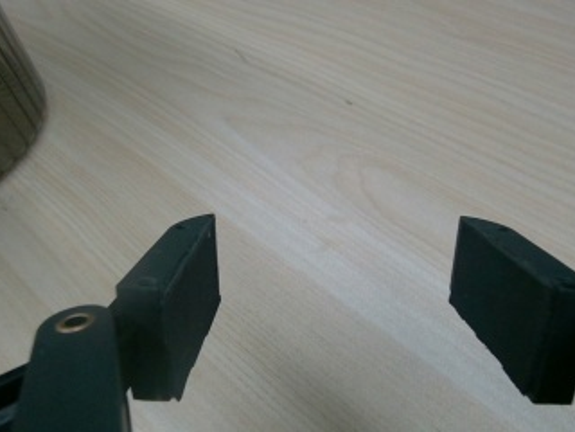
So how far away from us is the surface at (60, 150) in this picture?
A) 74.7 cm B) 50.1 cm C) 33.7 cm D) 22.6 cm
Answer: D) 22.6 cm
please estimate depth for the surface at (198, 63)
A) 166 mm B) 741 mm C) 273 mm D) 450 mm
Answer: C) 273 mm
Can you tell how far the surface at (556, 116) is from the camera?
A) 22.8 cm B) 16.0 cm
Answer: A) 22.8 cm
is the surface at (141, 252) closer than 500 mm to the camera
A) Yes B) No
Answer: A) Yes
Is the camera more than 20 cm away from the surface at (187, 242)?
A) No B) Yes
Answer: A) No
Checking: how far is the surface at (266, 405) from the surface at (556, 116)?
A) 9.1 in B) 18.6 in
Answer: A) 9.1 in
